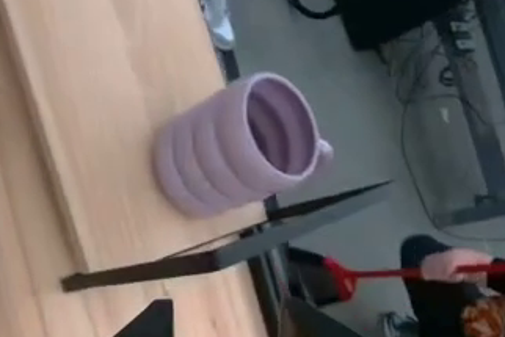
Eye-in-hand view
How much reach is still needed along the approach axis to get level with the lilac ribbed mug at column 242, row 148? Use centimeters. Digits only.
23.7
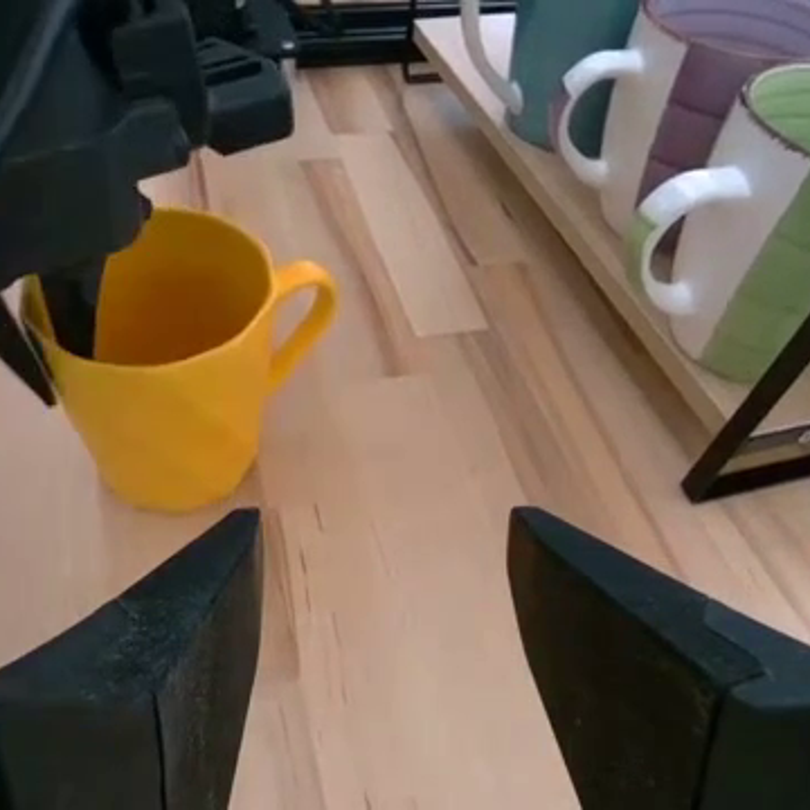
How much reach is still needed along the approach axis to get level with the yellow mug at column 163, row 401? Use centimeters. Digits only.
13.5
